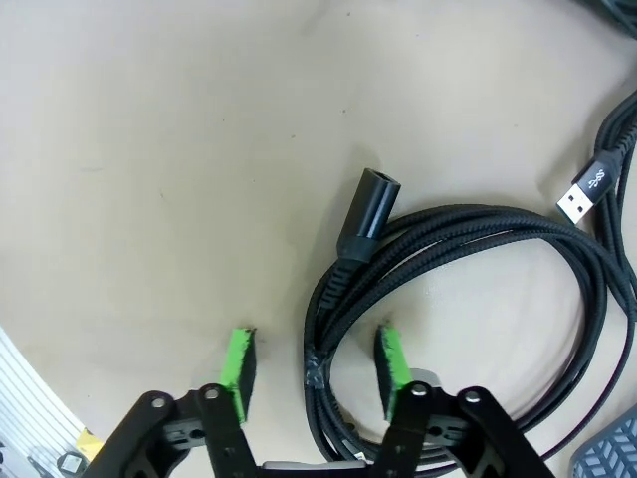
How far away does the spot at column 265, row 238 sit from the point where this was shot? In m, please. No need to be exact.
0.14m
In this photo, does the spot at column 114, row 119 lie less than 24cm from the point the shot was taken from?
Yes
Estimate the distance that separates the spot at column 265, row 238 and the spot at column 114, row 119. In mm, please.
80mm
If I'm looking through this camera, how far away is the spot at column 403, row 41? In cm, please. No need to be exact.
12cm
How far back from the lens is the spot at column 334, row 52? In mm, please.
118mm
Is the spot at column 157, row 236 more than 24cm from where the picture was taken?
No
